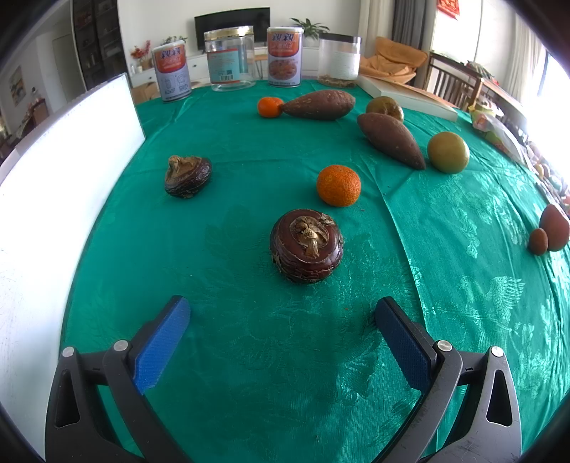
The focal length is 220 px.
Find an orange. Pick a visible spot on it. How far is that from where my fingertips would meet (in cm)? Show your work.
Where the fingertips would meet: at (282, 293), depth ≈ 13.1 cm
Orange: at (338, 185), depth ≈ 14.2 cm
Ahead = object depth - fingertip depth = 14.2 - 13.1 = 1.1 cm
Right of the fingertips ≈ 3.8 cm
Down from the fingertips ≈ -6.9 cm
Distance = √(ahead² + right² + down²) = √(1.1² + 3.8² + (-6.9)²) = 8.0 cm
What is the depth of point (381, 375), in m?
0.09
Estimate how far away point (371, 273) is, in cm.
12.6
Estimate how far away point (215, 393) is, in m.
0.09
